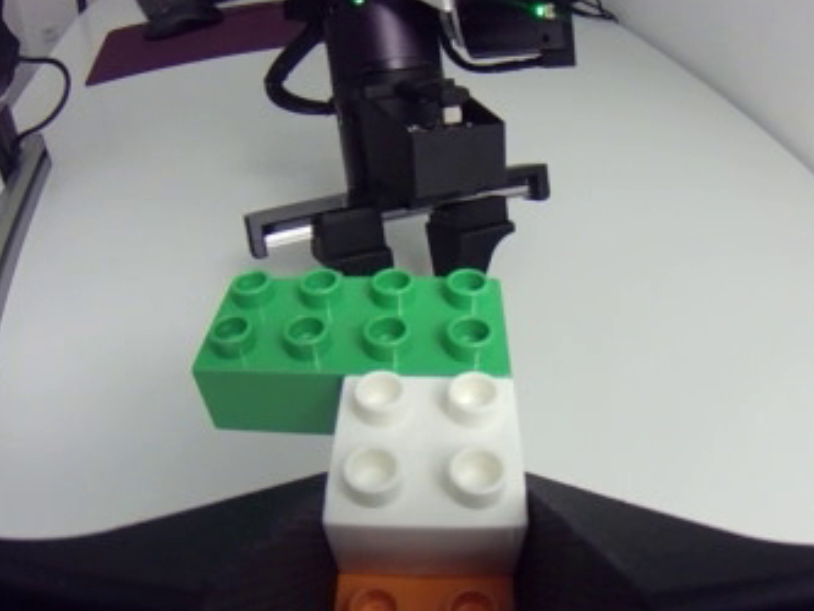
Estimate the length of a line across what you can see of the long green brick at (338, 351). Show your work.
Physical span ~ 6.5 cm
Edge pixels: (199, 351), (507, 351)
Span in pixels = 507 - 199 = 308 px
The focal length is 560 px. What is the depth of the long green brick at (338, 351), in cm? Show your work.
Depth = focal length * physical span / span in pixels = 560 * 6.5 / 308 = 11.8 cm
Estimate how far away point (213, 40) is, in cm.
65.5
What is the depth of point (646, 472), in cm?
28.9
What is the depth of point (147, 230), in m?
0.382
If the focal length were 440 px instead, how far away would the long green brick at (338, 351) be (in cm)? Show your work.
Depth = focal length * physical span / span in pixels = 440 * 6.5 / 308 = 9.3 cm
